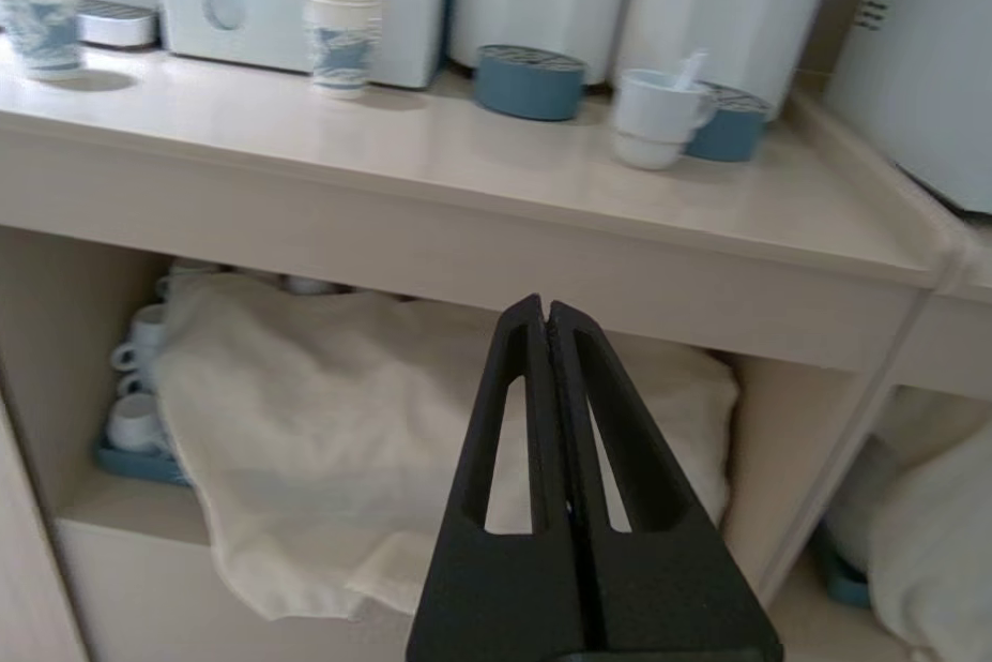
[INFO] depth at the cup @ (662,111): 60.6 cm
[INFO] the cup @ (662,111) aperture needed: 7.5 cm
